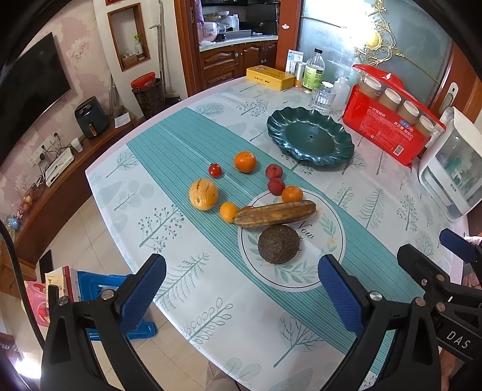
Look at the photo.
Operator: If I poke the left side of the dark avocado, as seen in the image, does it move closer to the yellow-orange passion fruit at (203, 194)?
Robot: no
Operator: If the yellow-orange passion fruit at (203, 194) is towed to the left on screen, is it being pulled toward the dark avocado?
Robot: no
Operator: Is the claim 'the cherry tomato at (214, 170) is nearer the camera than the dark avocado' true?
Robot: no
